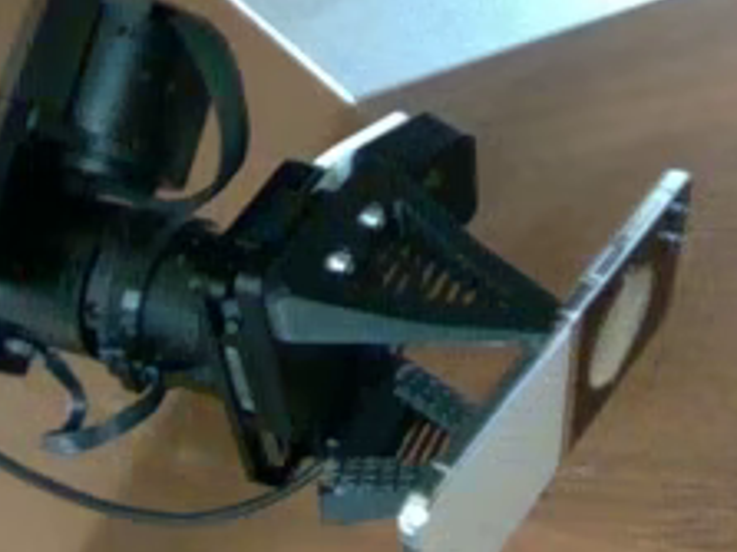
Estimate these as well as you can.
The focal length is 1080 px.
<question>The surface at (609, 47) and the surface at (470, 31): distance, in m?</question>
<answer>About 0.181 m.</answer>
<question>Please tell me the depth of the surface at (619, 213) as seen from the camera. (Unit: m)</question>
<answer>Around 0.675 m.</answer>
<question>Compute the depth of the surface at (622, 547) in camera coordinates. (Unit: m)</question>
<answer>Approximately 0.505 m.</answer>
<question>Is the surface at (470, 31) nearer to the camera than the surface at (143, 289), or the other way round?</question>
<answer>The surface at (143, 289) is closer.</answer>
